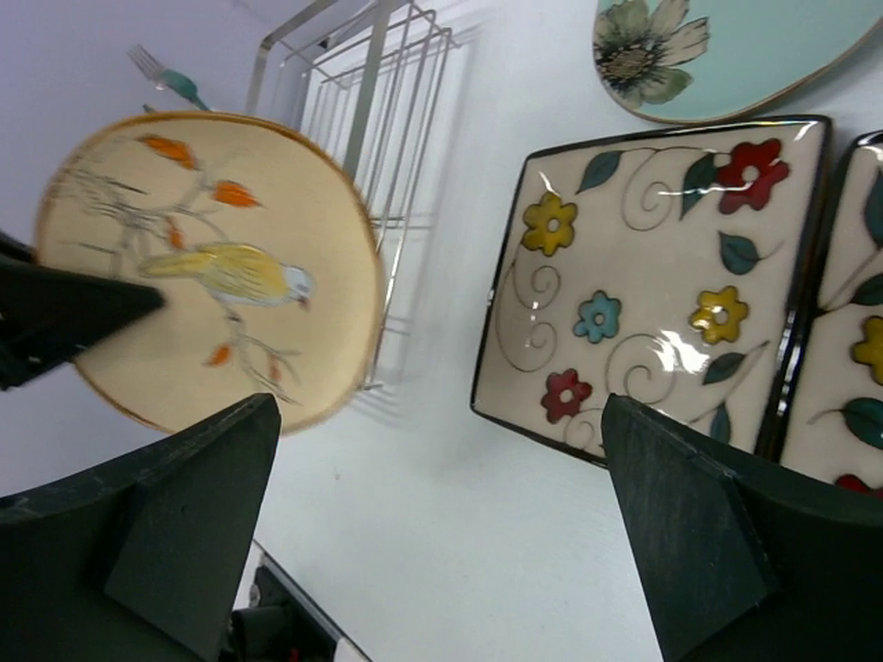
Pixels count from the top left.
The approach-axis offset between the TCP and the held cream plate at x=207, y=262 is 15.2 centimetres.
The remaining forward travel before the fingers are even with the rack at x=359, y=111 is 35.9 centimetres.
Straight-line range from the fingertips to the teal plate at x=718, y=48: 31.8 centimetres.
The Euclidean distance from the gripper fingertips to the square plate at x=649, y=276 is 23.1 centimetres.
